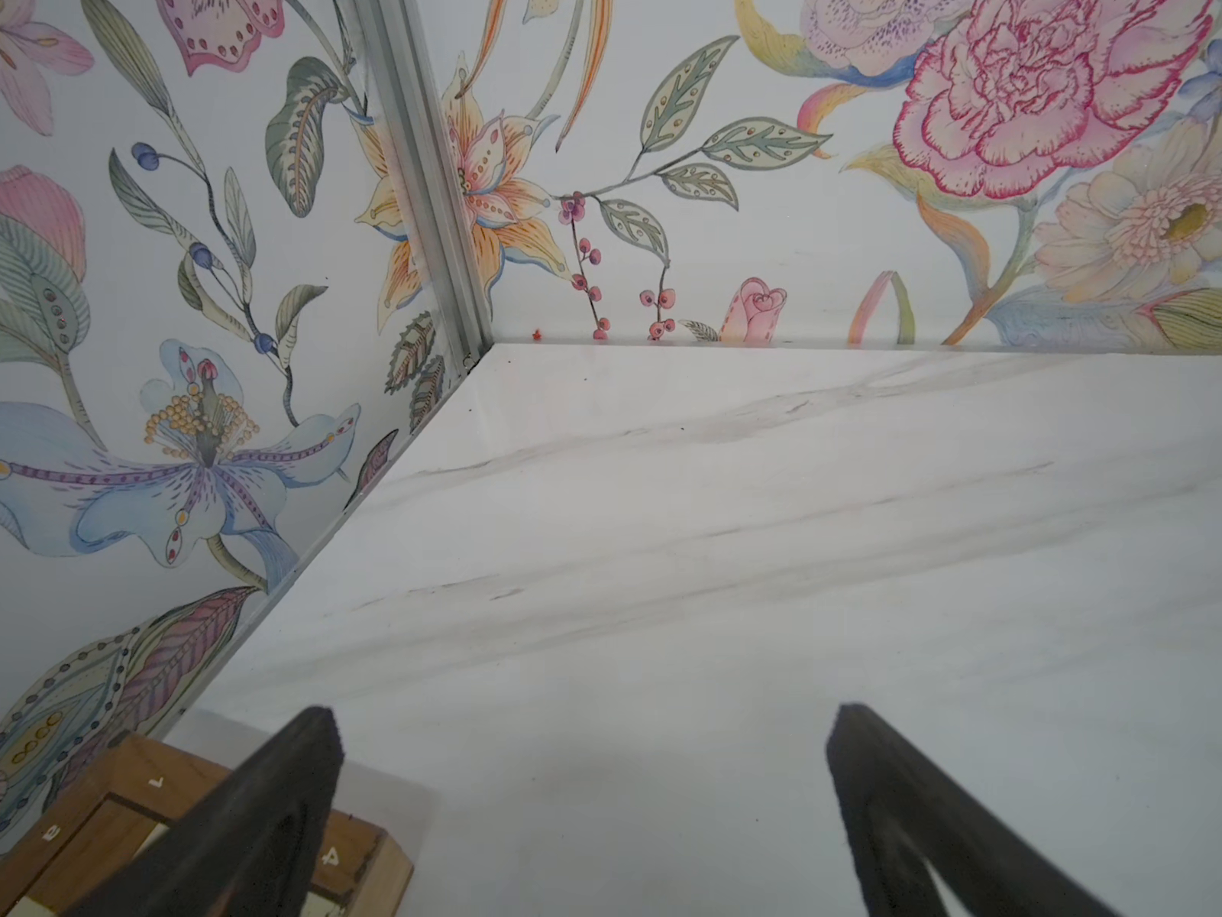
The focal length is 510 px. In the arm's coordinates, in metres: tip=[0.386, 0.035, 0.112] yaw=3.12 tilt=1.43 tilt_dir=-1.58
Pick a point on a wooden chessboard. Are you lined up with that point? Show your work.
Wooden chessboard: at (121, 827)
Going straight down, the gripper lands: below the image
Gap right in the image ~ -0.168 m
Gap up in the image ~ 0.025 m
Image right, in the arm's axes = (cos(yaw), sin(yaw)) = (cos(3.12), sin(3.12)) = (-1.000, 0.022)
Image up, in the arm's axes = (-sin(yaw), cos(yaw)) = (-0.022, -1.000)
Move = gap right * image right + gap up * image up = -0.168 * (-1.000, 0.022) + 0.025 * (-0.022, -1.000) = (0.167, -0.029) m
Goal = tip + move = (0.386, 0.035) + (0.167, -0.029) = (0.553, 0.006) m
Distance to move = sqrt(0.167**2 + (-0.029)**2) = 0.169 m
Lined up (within 0.02 m)? 0.169 >= 0.02, so no
